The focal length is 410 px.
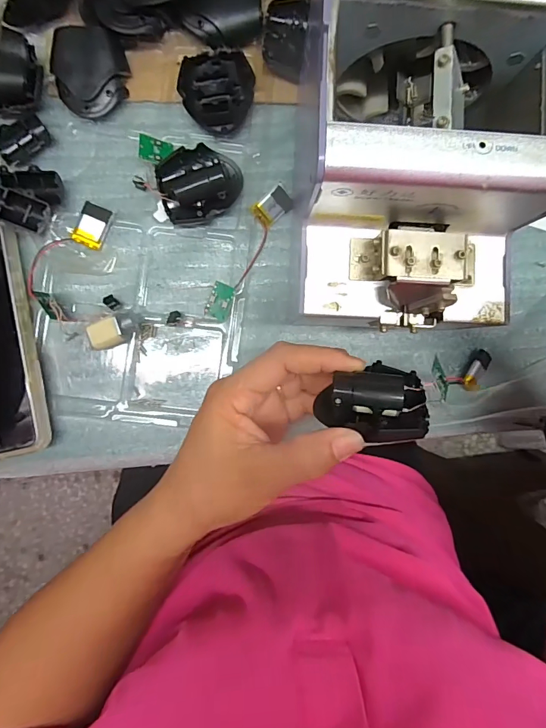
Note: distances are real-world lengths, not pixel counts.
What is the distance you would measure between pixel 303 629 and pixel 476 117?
0.31 meters

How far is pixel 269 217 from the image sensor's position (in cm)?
30.5

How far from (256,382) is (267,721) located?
145 millimetres

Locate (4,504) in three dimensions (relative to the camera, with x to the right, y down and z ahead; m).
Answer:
(-0.645, 0.331, 1.048)

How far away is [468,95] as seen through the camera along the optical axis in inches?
9.60

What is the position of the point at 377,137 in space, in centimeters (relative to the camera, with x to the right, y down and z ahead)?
(4.5, -9.8, 16.9)

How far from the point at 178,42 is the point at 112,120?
77 millimetres

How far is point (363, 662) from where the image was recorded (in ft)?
0.65

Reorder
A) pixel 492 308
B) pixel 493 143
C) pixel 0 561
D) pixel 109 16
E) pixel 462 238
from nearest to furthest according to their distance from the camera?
pixel 493 143, pixel 462 238, pixel 492 308, pixel 109 16, pixel 0 561

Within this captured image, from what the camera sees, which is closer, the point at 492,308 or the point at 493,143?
the point at 493,143

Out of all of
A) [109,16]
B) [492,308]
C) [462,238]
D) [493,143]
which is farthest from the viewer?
[109,16]

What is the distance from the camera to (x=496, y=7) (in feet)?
0.57

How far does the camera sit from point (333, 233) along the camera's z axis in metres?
0.24

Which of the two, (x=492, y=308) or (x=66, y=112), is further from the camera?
(x=66, y=112)

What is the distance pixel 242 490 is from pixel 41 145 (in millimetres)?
285

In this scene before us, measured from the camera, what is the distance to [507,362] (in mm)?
325

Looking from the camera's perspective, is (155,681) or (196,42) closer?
(155,681)

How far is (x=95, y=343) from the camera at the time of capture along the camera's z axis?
294 mm

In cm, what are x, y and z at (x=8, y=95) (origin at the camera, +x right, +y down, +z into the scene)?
(-18.5, -18.9, 27.9)

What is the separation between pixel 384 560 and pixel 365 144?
0.26 m

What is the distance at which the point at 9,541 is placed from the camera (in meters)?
1.04

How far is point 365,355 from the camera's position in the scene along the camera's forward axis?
32.0cm

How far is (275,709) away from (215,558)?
127 millimetres
